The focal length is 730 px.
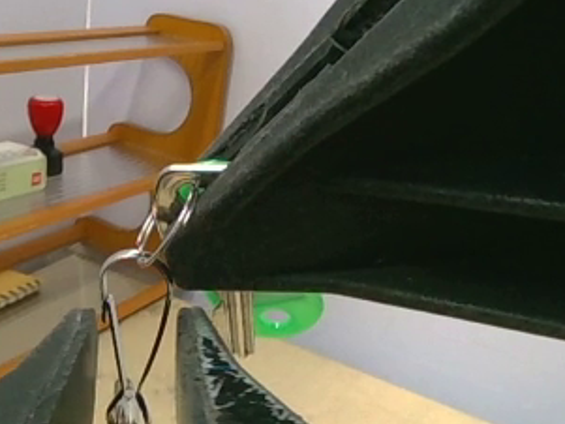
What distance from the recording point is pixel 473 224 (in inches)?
4.60

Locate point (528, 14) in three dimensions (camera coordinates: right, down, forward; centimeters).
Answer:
(2.9, -2.3, 9.1)

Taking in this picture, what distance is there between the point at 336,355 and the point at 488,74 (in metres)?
0.716

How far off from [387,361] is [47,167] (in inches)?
15.57

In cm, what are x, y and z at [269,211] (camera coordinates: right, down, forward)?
(-0.2, 0.0, 11.5)

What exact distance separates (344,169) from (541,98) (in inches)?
1.08

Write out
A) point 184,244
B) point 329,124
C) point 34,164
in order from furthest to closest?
point 34,164 → point 184,244 → point 329,124

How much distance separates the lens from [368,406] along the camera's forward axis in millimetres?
675

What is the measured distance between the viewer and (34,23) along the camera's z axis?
0.772m

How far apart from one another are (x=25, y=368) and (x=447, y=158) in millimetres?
68

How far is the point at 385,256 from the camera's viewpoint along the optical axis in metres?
0.121

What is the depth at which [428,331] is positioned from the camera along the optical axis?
0.741 metres

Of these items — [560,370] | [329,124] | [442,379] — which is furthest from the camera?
[442,379]

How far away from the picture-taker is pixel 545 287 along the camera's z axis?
116 mm

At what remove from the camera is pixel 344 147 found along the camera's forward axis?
0.348ft

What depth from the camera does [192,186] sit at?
0.404 ft

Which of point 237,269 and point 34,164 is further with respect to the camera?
point 34,164

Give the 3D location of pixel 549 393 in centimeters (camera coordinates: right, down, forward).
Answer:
(23.9, 16.4, 70.4)

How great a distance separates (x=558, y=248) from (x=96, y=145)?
750mm

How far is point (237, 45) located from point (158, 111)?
0.130 meters

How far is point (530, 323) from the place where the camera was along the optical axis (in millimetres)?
115

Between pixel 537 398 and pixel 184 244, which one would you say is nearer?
pixel 184 244

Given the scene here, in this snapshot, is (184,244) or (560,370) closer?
(184,244)
